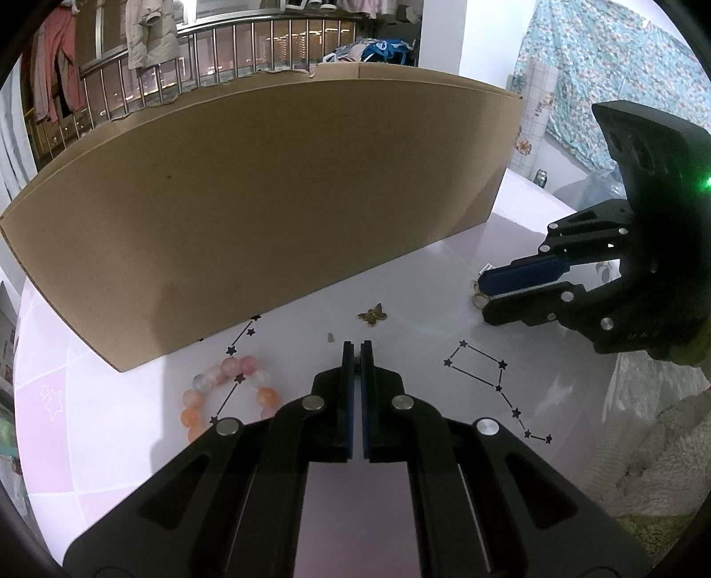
the spot at pixel [458, 151] vs the spot at pixel [187, 123] nearer	The spot at pixel [187, 123]
the spot at pixel [403, 154] depth from viewpoint	12 cm
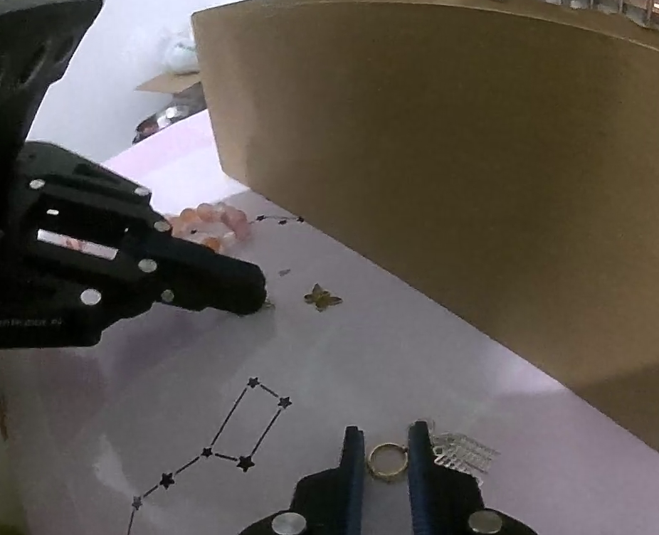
the spot at pixel [208, 503] vs the spot at pixel [644, 8] nearer	The spot at pixel [208, 503]
the spot at pixel [603, 131] depth from viewpoint	8 cm
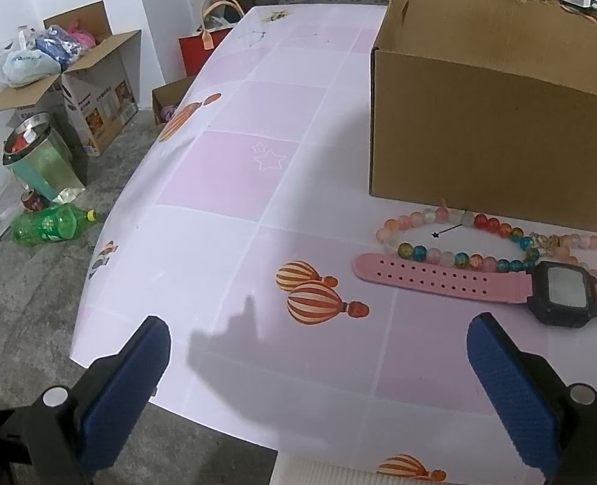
the spot at pixel [282, 436] vs the spot at pixel [120, 234] nearer	The spot at pixel [282, 436]
the spot at pixel [323, 23] depth from viewpoint	51 cm
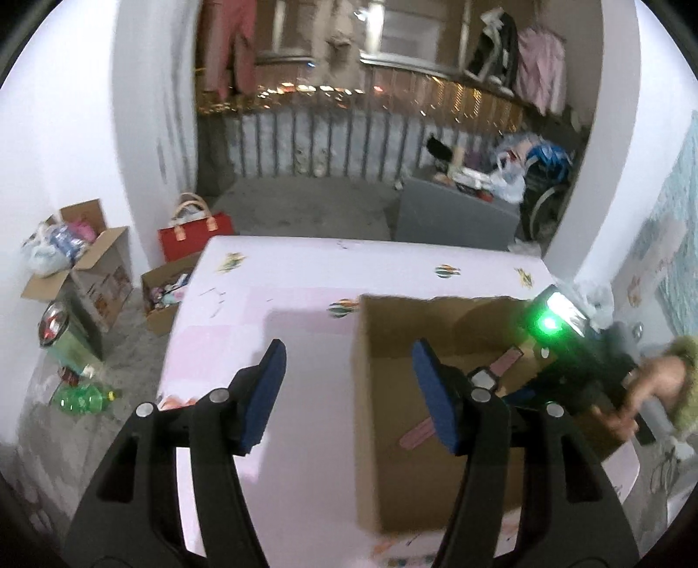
the spot at pixel [311, 250] vs the spot at pixel [335, 164] nearer	The spot at pixel [311, 250]
the spot at pixel [402, 203] depth from viewpoint	123 cm
